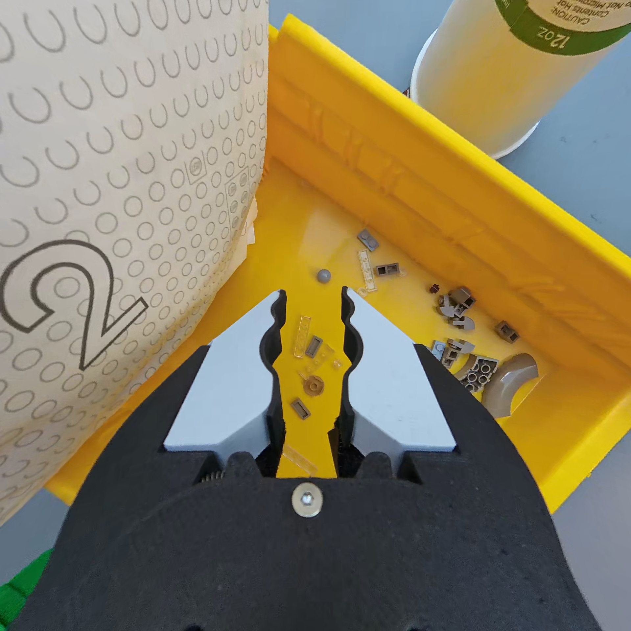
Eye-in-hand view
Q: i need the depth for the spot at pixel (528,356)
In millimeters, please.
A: Roughly 191 mm.
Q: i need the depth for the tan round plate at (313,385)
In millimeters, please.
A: Roughly 206 mm.
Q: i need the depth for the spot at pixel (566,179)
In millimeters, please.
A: Roughly 190 mm.
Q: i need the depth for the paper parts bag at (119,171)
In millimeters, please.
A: Roughly 69 mm.
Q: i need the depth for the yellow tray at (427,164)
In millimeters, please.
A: Roughly 110 mm.
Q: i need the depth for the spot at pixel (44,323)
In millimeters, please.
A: Roughly 68 mm.
